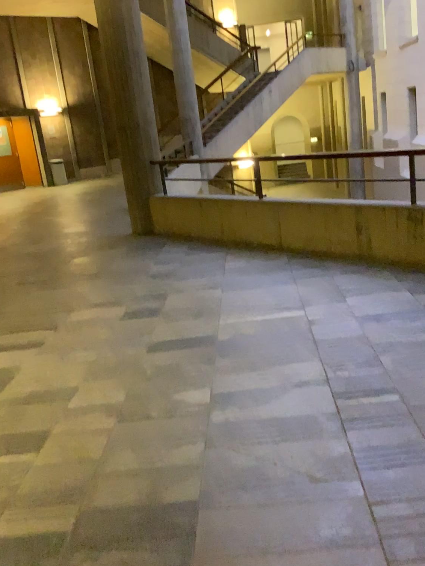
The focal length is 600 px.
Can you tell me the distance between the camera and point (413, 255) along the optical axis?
479cm

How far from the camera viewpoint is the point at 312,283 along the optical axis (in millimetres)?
4634

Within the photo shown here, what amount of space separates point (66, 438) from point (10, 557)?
2.53 feet

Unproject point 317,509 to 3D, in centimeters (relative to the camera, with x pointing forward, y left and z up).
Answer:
(209, -37, -79)

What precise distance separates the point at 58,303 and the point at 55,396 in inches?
73.3

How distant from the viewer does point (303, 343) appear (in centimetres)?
355

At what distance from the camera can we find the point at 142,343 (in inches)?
154

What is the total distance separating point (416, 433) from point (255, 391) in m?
0.84

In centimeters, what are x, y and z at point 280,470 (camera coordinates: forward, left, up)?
(235, -27, -73)

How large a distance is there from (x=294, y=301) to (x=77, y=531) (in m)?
2.52

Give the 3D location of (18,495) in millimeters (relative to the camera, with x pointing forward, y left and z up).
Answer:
(2428, 771, -846)

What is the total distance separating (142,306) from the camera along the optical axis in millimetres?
4683

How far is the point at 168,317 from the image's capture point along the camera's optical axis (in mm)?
4342

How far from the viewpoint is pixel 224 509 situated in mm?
2156

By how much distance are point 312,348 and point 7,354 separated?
6.65 ft

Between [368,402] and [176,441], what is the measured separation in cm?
90

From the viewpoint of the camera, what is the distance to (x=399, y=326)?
3.60 m

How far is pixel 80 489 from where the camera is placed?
2.40 metres
